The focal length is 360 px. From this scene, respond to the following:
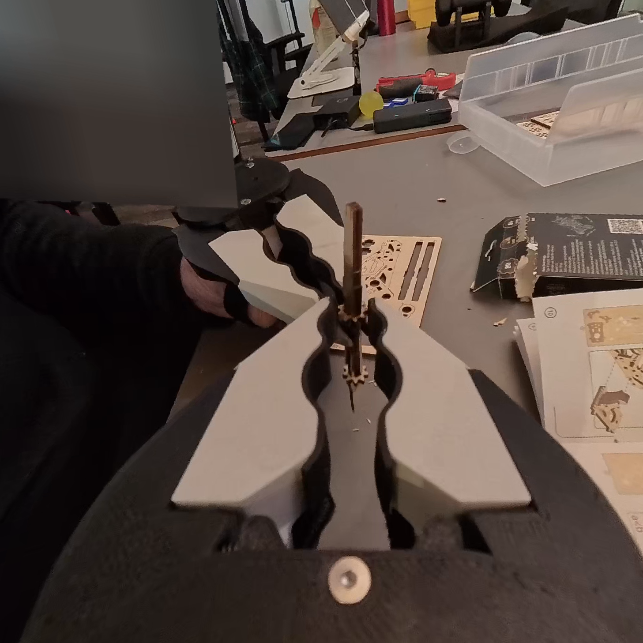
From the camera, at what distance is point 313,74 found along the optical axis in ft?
2.97

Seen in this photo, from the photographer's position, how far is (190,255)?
0.20 metres

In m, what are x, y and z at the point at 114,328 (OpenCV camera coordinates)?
(-0.174, 0.007, 0.321)

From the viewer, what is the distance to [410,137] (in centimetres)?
58.2

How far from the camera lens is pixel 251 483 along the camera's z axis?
6.6cm

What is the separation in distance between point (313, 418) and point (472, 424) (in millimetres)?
35

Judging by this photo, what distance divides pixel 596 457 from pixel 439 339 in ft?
0.41

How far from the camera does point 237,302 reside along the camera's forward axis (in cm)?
22.0

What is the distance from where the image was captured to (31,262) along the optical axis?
292 millimetres

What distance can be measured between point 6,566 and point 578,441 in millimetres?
315

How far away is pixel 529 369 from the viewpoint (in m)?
0.22

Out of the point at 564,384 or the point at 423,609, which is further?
the point at 564,384

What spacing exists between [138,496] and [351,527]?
0.16 m

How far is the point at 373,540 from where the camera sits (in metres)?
0.19

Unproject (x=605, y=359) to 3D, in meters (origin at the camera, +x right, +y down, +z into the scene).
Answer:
(0.164, 0.022, 0.188)

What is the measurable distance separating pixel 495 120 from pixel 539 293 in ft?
0.93

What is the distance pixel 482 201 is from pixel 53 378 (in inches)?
16.93

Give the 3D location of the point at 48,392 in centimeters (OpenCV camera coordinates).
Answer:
(-17.2, 4.6, 24.4)

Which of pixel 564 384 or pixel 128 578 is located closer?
pixel 128 578

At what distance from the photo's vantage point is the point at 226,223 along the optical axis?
0.694ft
